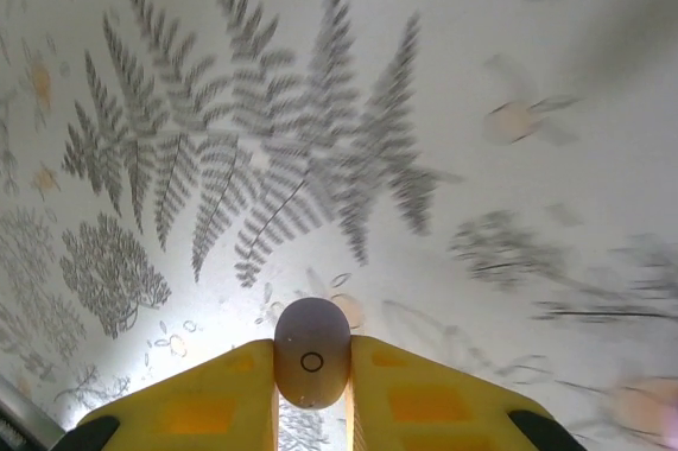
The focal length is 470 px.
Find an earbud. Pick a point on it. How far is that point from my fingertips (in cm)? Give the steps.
Where the fingertips would meet: at (312, 363), depth ≈ 9.3 cm
Earbud: at (311, 336), depth ≈ 8.7 cm
Ahead = object depth − fingertip depth = 8.7 − 9.3 = -0.6 cm
Right of the fingertips ≈ 0.0 cm
Down from the fingertips ≈ -0.8 cm
Straight-line distance = √(ahead² + right² + down²) = √((-0.6)² + 0.0² + (-0.8)²) = 1.0 cm
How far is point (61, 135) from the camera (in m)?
0.191
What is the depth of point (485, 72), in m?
0.096
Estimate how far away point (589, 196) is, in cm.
9.0
